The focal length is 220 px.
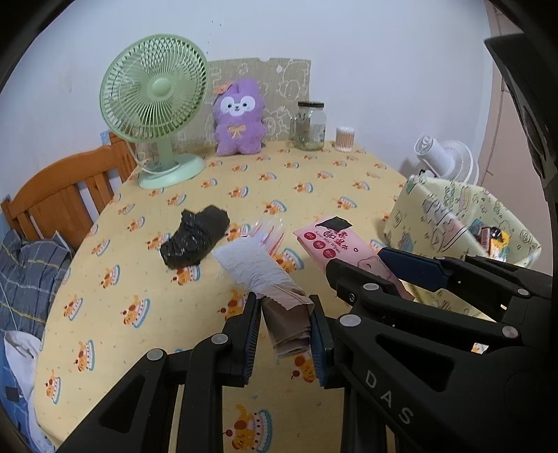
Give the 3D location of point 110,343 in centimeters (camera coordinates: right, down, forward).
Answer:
(-17.4, 10.2, 14.9)

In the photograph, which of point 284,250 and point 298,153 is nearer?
point 284,250

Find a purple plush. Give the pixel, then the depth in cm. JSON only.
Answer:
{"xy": [239, 118], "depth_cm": 46.6}

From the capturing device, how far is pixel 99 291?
0.19 meters

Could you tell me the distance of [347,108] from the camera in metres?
0.58

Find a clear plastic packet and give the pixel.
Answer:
[270,235]

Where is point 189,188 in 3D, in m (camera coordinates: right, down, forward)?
(-0.179, -0.107, 0.384)

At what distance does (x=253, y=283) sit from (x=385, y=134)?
80.9 cm

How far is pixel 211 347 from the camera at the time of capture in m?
0.07

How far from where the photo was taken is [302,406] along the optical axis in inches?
5.01

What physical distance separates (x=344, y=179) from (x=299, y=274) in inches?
10.54

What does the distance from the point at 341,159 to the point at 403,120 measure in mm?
432

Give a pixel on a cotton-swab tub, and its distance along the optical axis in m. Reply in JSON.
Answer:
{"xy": [345, 139], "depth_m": 0.547}

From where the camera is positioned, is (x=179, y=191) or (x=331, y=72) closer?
(x=179, y=191)

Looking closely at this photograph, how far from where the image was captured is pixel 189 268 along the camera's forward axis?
0.23 meters

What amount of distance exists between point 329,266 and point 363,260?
28 mm

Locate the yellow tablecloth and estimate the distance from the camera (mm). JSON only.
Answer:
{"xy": [167, 314], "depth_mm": 185}

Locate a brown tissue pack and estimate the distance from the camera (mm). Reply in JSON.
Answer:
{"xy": [290, 324], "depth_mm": 99}

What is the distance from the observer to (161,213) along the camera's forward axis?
1.051 ft

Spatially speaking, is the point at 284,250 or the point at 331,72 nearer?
the point at 284,250

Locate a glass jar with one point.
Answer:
[310,124]

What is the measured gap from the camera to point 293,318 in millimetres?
100

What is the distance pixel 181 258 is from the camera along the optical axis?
220 millimetres
